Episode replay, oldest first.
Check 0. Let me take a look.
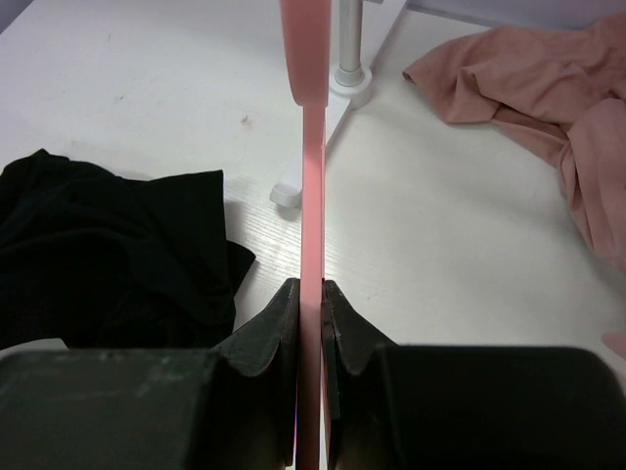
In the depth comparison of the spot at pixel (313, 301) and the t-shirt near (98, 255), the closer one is the spot at pixel (313, 301).
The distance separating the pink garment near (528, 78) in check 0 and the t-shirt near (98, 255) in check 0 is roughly 48.6 centimetres.
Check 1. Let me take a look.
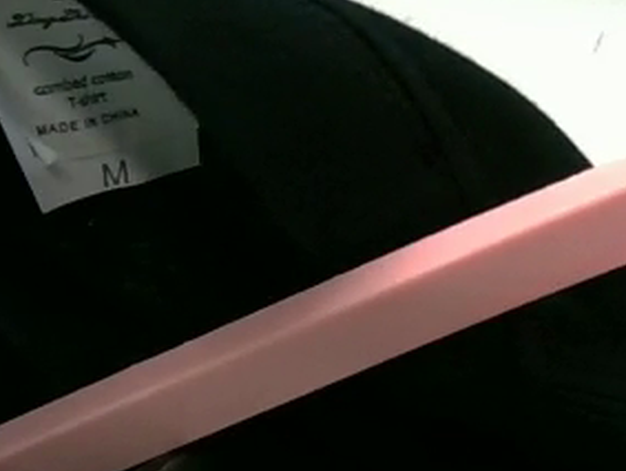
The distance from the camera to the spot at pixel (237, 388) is 12.3 centimetres.
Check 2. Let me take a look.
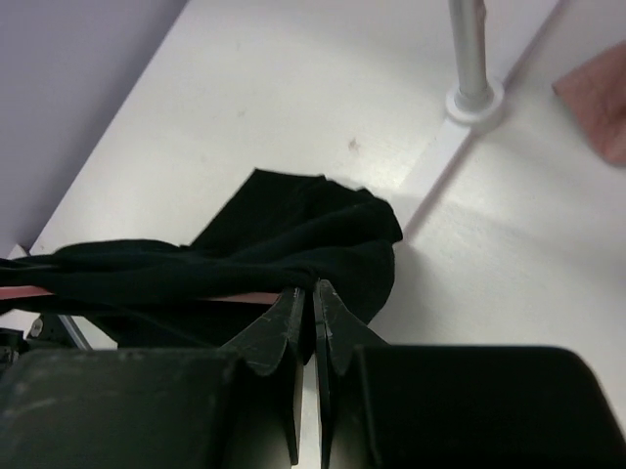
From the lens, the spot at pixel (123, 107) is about 72.2 centimetres away.
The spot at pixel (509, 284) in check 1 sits 11.2 centimetres from the camera.
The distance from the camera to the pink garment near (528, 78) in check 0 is 42.1 centimetres.
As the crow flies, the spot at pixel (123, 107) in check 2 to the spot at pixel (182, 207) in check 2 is 30.0 centimetres.
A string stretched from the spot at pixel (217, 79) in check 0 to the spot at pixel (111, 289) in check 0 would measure 31.7 centimetres.
